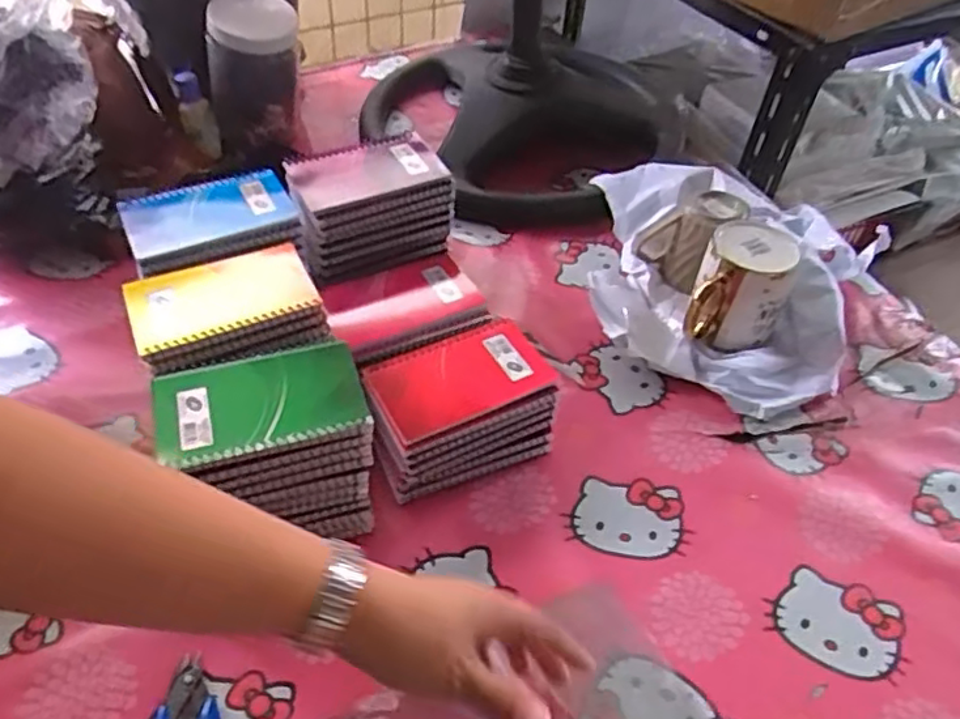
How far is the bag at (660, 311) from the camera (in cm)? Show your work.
Edges: (595, 177), (859, 275)
Physical span ≈ 27.9 cm
Span in the image = √((859 - 595)² + (275 - 177)²) = 282 px
Focal length ≈ 750 px
Depth = focal length · physical span / span in the image = 750 · 27.9 / 282 = 74.2 cm
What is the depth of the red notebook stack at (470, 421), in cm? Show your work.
Edges: (376, 439), (557, 376)
Physical span ≈ 15.5 cm
Span in the image = √((557 - 376)² + (439 - 376)²) = 192 px
Depth = focal length · physical span / span in the image = 750 · 15.5 / 192 = 60.5 cm
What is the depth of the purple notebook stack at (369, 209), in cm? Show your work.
Edges: (300, 222), (454, 184)
Physical span ≈ 14.8 cm
Span in the image = √((454 - 300)² + (222 - 184)²) = 159 px
Depth = focal length · physical span / span in the image = 750 · 14.8 / 159 = 69.8 cm
